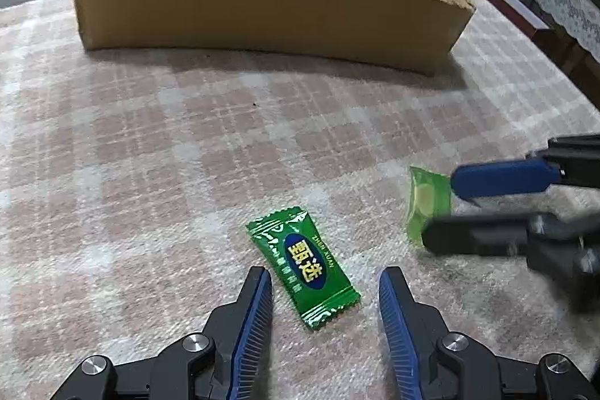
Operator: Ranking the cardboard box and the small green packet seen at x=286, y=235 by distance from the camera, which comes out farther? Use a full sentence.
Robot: Depth comparison of the cardboard box and the small green packet seen at x=286, y=235: the farther is the cardboard box.
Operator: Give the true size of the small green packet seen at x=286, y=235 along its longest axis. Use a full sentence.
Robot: At its longest, the small green packet seen at x=286, y=235 measures roughly 46mm.
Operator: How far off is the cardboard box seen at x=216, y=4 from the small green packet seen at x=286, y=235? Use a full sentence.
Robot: The 3D distance between the small green packet seen at x=286, y=235 and the cardboard box seen at x=216, y=4 comes to 129mm.
